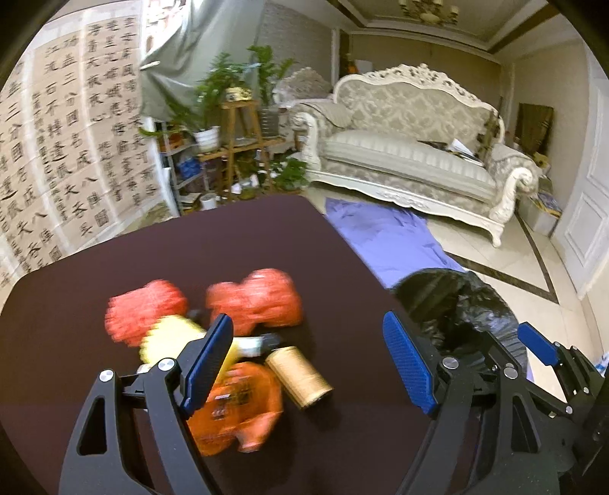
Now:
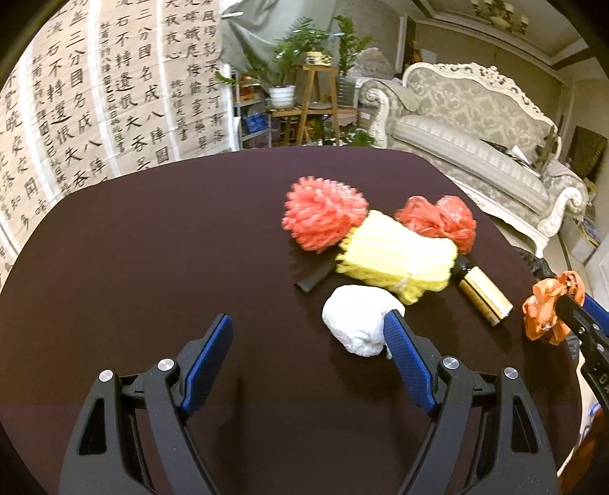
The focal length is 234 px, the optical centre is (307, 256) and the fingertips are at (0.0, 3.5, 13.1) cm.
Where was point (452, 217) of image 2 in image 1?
[257, 297]
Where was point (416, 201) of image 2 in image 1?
[219, 289]
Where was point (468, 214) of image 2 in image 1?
[281, 289]
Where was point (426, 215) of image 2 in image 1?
[229, 301]
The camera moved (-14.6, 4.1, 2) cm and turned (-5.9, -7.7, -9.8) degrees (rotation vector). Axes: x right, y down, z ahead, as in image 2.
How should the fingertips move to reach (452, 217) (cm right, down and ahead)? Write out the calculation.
Match in image 1: (257, 297)
Lens distortion: too large to triangulate
Estimated depth ≈ 17.2 cm
Right of the camera ≈ 12.5 cm
Down from the camera ≈ -3.4 cm
Offset = (right, down, depth) - fingertips = (12.5, -3.4, 17.2) - (0.0, 3.5, 13.1) = (12.5, -6.9, 4.1) cm
Between the fingers? no
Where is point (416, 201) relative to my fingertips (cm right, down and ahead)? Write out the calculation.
Match in image 1: (219, 289)
Lens distortion: too large to triangulate
Estimated depth ≈ 18.1 cm
Right of the camera ≈ 9.4 cm
Down from the camera ≈ -4.7 cm
Offset = (right, down, depth) - fingertips = (9.4, -4.7, 18.1) - (0.0, 3.5, 13.1) = (9.4, -8.2, 5.0) cm
Between the fingers? no
